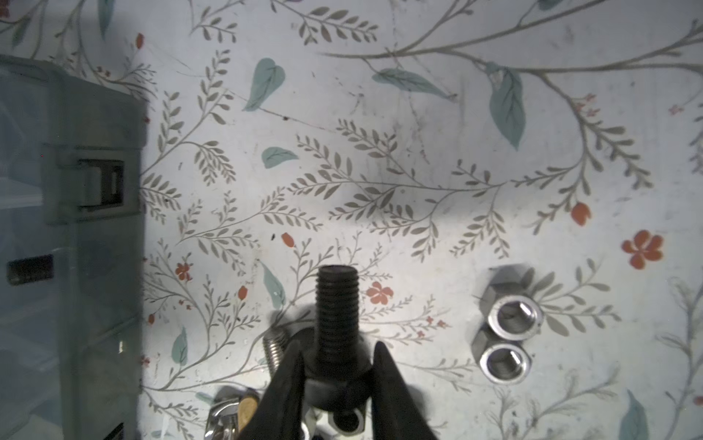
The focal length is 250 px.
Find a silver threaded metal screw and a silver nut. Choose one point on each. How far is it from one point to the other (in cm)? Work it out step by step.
Silver threaded metal screw: at (276, 340), depth ≈ 15.6 cm
Silver nut: at (501, 358), depth ≈ 13.2 cm
Offset across the image ≈ 12.7 cm
Depth offset = 15.6 - 13.2 = 2.4 cm
Total distance = √(offset across the image² + depth offset²) = √(12.7² + 2.4²) = 12.9 cm
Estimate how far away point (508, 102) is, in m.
0.120
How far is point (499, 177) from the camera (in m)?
0.125
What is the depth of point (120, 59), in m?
0.160
